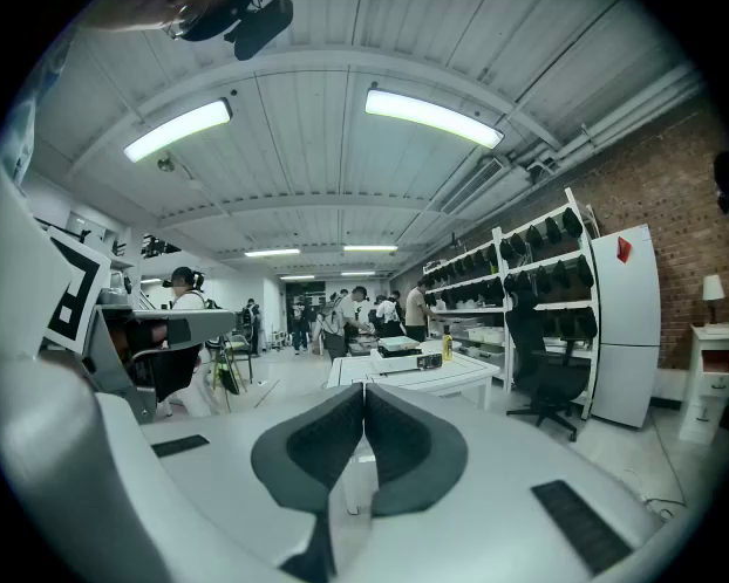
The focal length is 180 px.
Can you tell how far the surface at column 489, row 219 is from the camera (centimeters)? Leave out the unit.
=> 277
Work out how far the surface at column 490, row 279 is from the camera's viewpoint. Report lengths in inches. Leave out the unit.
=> 85
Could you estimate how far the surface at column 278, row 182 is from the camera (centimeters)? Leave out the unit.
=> 227
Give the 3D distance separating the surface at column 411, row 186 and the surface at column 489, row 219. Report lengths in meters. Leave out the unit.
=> 1.59
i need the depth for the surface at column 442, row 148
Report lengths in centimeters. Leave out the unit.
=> 179
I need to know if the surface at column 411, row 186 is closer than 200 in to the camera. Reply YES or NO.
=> YES
